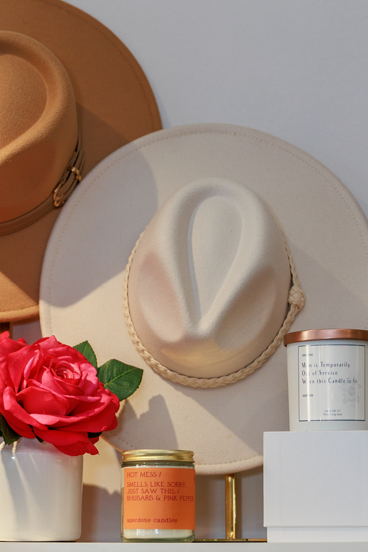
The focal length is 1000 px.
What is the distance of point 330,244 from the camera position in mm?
1285

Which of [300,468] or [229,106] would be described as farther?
[229,106]

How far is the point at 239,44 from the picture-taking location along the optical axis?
1.38 metres

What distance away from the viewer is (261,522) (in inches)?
49.6

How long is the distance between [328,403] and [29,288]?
41 centimetres

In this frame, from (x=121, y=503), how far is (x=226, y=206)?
0.38 m

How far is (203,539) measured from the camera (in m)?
1.22

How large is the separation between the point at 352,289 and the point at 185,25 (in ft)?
1.40

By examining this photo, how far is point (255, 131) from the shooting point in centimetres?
131

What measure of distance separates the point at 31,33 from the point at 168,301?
427mm

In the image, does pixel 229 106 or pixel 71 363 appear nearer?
pixel 71 363

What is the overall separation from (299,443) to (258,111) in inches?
19.3

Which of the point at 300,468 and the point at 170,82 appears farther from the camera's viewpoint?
the point at 170,82

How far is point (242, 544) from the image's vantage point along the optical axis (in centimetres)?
106

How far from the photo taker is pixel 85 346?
1171 millimetres

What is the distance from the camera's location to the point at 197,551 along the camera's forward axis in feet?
3.45

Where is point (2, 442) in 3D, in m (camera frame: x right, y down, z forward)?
(-0.20, 0.18, 1.08)

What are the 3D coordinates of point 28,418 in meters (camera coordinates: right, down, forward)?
(-0.16, 0.15, 1.05)

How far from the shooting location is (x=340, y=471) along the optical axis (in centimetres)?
108

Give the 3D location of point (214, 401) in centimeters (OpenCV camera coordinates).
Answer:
(4, 15, 122)

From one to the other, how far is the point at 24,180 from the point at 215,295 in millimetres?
270
